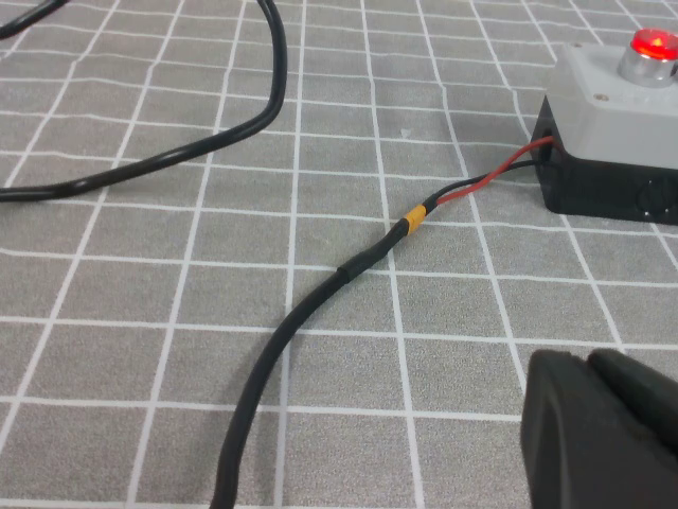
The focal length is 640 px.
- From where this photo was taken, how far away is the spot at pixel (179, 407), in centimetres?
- 24.4 cm, roughly.
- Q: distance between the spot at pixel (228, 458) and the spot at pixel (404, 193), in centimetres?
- It comes to 18.4 cm.
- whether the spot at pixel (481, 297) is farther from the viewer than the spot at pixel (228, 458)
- yes
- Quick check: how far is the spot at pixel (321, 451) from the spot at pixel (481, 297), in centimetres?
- Around 11.0 cm.
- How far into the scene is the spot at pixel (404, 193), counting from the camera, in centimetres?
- Close to 35.2 cm.
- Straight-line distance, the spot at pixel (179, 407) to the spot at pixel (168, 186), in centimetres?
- That's roughly 14.0 cm.
